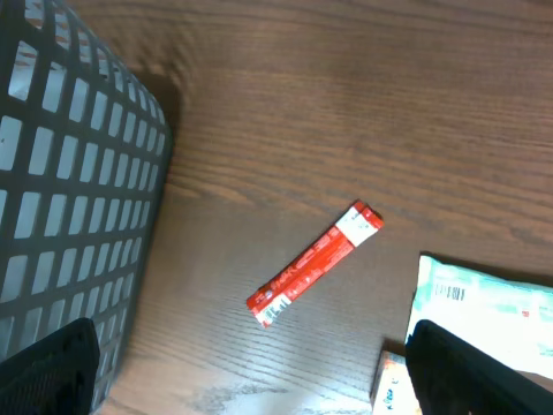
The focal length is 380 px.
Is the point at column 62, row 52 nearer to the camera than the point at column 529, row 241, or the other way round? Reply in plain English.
The point at column 62, row 52 is closest.

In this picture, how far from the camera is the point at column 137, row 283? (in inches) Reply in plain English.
Estimated at 15.3 inches.

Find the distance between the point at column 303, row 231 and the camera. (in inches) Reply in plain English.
Looks like 15.2 inches.

